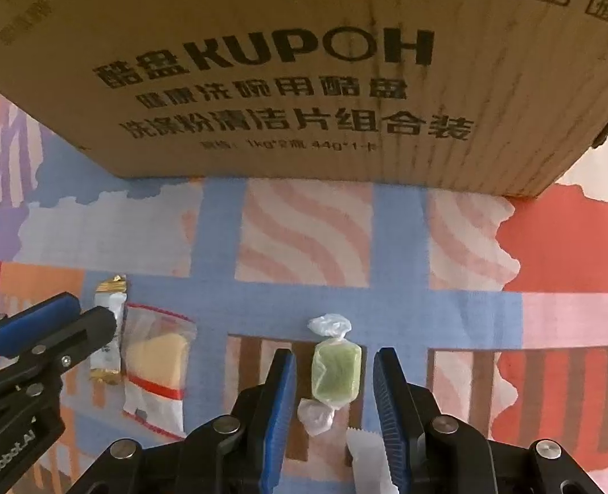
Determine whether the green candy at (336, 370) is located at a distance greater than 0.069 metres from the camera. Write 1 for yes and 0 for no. 1
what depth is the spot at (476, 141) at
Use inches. 4.0 inches
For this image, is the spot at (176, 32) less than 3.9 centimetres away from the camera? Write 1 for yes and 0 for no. 0
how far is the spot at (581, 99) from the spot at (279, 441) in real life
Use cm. 11.9 centimetres
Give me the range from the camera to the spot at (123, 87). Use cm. 10.0 centimetres
